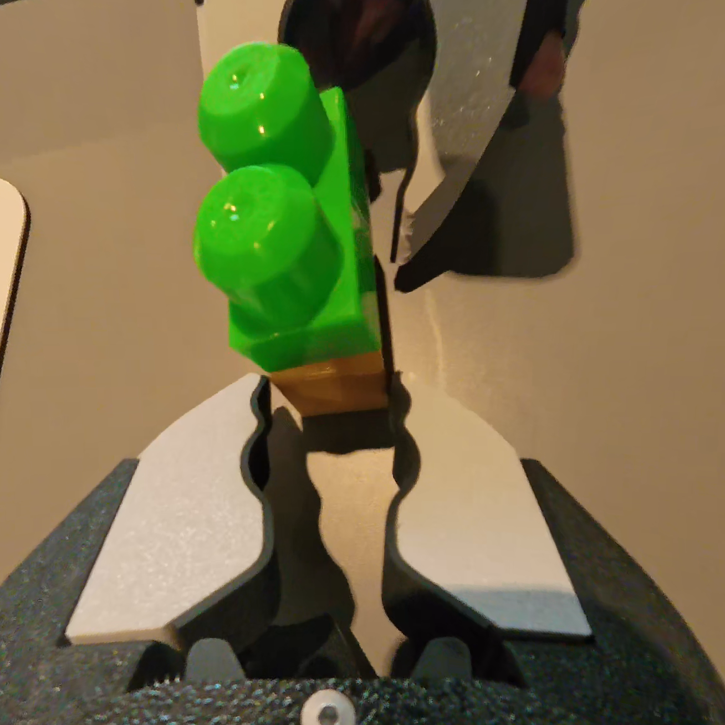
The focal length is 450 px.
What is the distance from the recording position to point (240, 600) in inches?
2.47

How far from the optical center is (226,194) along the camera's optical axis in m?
0.09

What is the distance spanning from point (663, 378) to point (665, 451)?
0.02m

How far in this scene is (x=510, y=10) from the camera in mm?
128

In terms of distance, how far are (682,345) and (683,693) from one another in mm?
125

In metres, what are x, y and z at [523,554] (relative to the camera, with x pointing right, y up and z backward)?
(0.026, -0.032, -0.071)

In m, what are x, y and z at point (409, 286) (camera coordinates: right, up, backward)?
(0.016, 0.025, -0.170)

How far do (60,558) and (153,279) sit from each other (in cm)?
14.1

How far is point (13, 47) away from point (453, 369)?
0.29m

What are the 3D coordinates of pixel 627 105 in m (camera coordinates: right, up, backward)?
(0.098, 0.094, -0.190)

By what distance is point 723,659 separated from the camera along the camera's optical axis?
0.383 feet

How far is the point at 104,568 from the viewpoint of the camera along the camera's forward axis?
0.06m

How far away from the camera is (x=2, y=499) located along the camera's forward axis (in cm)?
15.3

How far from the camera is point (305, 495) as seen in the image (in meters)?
0.14

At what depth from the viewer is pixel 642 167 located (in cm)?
17.9

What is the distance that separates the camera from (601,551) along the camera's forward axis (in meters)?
0.07
